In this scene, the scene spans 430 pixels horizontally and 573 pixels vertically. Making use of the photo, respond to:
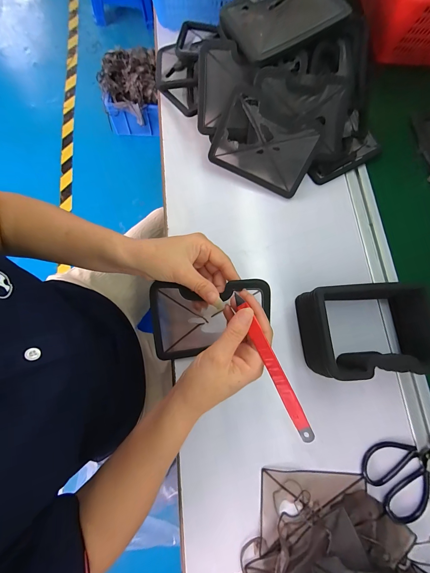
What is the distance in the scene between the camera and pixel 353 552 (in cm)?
28.0

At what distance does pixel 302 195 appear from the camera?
40.6 cm

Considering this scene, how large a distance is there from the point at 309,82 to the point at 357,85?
2.98 inches

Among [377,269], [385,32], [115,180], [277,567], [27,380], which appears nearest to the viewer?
[27,380]

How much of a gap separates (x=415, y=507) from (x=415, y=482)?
0.084 feet

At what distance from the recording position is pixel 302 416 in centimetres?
21.9

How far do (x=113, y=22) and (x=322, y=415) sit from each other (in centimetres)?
265.5

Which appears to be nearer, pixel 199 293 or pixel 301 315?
pixel 199 293

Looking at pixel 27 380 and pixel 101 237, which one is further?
pixel 101 237

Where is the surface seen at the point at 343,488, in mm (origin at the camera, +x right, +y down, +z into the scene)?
(157, 247, 308)

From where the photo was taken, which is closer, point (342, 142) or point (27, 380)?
point (27, 380)

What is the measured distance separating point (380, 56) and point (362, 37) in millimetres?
191

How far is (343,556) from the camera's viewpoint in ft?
0.92

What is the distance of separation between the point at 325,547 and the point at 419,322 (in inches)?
12.71

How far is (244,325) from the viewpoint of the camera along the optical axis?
23.7cm

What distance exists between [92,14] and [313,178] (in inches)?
93.03

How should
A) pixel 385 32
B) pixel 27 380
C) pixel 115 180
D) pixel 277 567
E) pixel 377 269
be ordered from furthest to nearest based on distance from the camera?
pixel 115 180
pixel 385 32
pixel 377 269
pixel 277 567
pixel 27 380

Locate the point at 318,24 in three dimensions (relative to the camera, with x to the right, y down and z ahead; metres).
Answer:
(0.135, -0.341, 0.329)

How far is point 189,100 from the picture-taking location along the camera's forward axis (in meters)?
0.43

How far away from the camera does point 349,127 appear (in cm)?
39.2

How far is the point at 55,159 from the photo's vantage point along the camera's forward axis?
1381mm

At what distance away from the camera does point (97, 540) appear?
238 millimetres

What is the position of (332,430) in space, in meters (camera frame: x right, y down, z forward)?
(0.151, 0.185, 0.326)
